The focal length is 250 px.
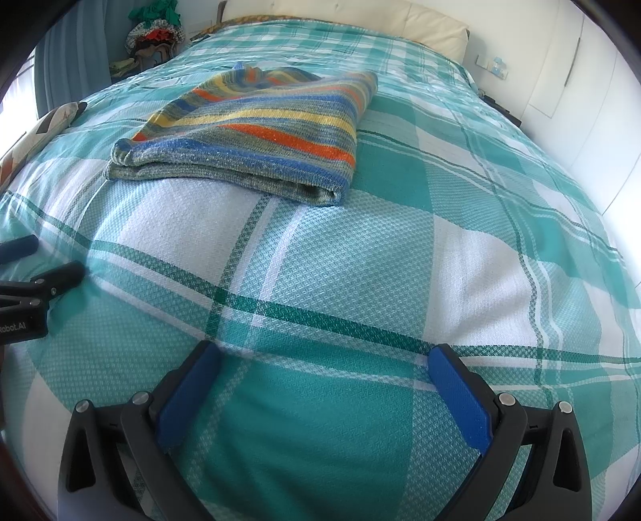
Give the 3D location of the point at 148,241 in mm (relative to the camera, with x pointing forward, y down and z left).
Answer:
(91, -16, 80)

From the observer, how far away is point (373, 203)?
0.404 feet

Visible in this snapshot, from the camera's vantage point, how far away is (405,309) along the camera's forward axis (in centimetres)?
9.5

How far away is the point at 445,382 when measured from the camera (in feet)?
0.26

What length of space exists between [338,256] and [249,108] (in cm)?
13.7

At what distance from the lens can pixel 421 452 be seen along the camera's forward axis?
6.9 centimetres

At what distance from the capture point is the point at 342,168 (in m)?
0.13

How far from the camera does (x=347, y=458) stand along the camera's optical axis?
2.71 inches

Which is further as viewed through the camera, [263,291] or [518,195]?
[518,195]

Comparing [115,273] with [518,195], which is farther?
[518,195]

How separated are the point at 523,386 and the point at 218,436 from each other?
131 millimetres

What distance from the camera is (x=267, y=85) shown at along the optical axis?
20.5cm

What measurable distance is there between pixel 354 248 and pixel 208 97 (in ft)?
0.69

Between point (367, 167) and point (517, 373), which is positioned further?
point (367, 167)

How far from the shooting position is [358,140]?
171 mm

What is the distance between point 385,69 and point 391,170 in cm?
84.6

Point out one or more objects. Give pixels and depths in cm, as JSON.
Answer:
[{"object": "plaid bedsheet", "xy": [361, 261], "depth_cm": 10.0}, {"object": "folded striped sweater", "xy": [257, 132], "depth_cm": 12.7}]

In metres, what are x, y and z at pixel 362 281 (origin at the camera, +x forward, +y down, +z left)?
(0.096, 0.002, -0.015)
